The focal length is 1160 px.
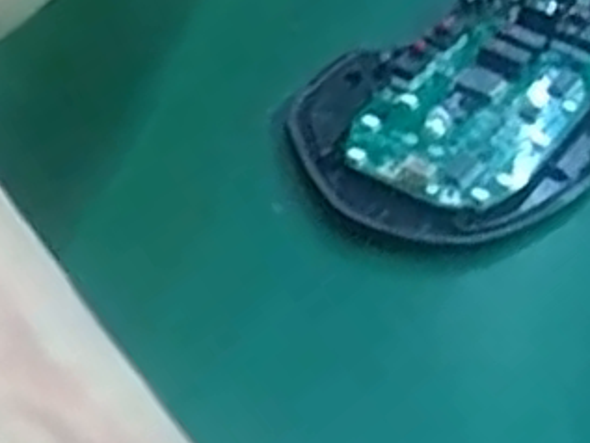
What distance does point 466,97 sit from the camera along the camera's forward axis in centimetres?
28.6

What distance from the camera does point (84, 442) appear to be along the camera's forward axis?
13.0 centimetres

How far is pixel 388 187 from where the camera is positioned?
26.5 cm

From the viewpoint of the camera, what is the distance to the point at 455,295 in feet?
2.443

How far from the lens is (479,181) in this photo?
265 mm

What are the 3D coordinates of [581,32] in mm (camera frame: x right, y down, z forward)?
(76, -50, 302)

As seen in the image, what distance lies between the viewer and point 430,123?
0.280 metres

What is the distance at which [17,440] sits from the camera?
0.417 ft

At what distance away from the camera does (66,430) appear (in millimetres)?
130

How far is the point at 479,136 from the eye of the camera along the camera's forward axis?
0.278 metres
